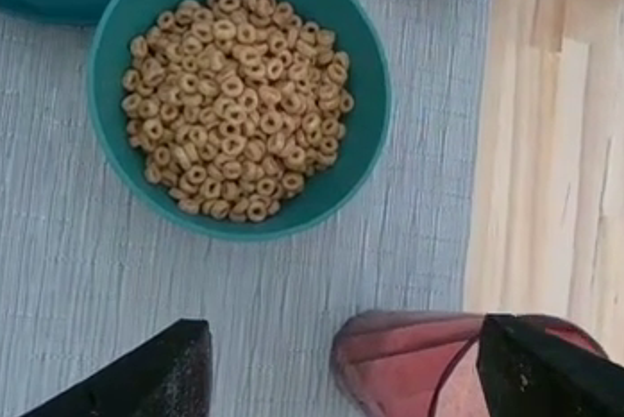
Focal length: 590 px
Pointing the TCP at the teal bowl located at (240, 85) means moving it in the image up.
In the gripper's forward direction, the gap from the tips to the teal bowl located at (240, 85) measures 210 mm.
